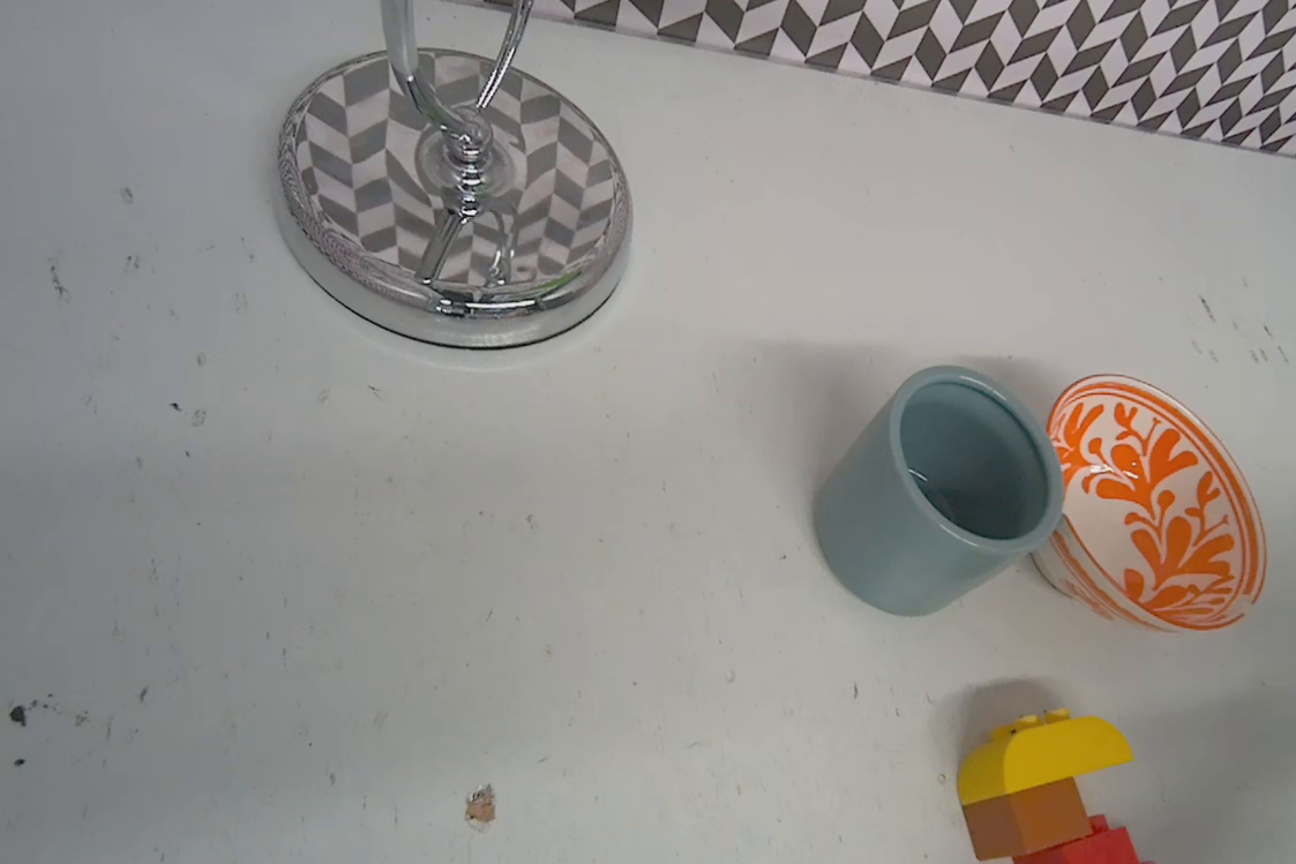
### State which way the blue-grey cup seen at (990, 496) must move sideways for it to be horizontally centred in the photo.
Left.

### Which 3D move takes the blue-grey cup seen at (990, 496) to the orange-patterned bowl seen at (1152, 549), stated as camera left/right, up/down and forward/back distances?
0.096 m right, 0.026 m down, 0.056 m forward.

